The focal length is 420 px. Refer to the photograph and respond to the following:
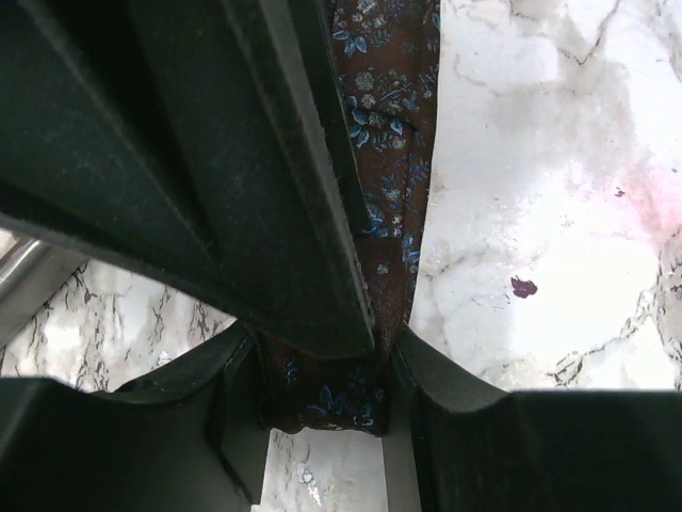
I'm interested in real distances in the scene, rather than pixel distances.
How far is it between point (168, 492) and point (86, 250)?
0.133ft

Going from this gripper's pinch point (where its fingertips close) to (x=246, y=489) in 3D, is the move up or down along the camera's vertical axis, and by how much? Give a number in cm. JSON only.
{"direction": "down", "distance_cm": 3.4}

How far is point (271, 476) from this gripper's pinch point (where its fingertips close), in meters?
0.066

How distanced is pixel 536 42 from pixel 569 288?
0.316 feet

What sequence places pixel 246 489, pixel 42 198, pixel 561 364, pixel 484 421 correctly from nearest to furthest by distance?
1. pixel 484 421
2. pixel 42 198
3. pixel 246 489
4. pixel 561 364

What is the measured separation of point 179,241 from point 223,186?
1.4 centimetres

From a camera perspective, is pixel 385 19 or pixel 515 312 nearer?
pixel 385 19

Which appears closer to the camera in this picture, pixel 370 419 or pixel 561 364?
pixel 370 419

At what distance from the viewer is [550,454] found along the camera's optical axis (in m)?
0.031

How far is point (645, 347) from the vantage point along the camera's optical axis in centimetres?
14.7

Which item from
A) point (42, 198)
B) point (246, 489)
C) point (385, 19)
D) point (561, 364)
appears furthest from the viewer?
point (561, 364)

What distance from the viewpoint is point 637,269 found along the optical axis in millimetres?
150

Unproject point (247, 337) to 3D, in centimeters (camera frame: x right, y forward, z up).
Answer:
(-2.4, 10.5, -1.9)

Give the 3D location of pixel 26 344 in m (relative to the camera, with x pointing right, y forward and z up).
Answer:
(-0.131, 0.170, -0.034)

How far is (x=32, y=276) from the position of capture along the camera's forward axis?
0.152 meters

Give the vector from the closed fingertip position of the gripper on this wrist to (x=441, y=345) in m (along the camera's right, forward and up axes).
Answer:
(0.042, 0.005, -0.012)

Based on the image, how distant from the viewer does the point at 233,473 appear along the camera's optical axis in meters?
0.085

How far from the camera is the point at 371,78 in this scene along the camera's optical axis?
4.91 inches

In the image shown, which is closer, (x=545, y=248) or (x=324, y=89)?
(x=324, y=89)

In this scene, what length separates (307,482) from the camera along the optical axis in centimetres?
15.4

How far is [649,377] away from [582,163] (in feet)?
0.263

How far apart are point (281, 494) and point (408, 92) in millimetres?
147

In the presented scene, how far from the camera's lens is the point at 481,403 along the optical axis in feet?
0.210

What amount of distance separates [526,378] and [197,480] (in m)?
0.122

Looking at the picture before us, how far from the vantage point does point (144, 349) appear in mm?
165

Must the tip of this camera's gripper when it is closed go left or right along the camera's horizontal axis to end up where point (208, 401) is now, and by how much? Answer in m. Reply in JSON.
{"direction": "left", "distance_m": 0.017}

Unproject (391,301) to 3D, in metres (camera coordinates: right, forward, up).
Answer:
(0.013, 0.115, -0.011)
